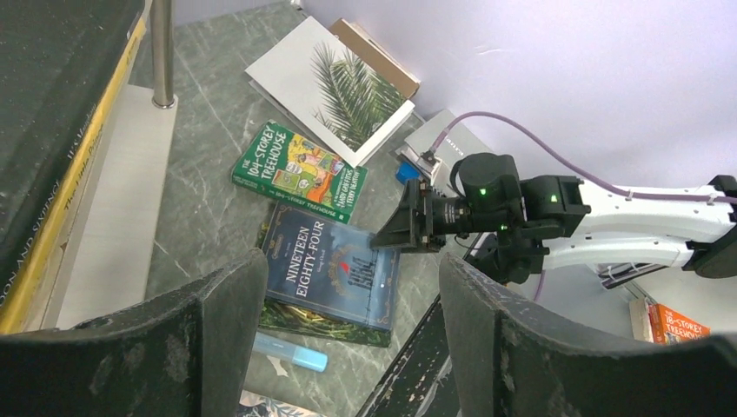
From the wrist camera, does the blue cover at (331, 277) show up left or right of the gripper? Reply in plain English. For alignment with the blue cover at (331, 277), the direction of travel is left.
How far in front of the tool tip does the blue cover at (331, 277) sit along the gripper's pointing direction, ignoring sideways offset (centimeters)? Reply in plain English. Along the tool axis, the blue cover at (331, 277) sits beyond the tool tip by 19.0 centimeters.
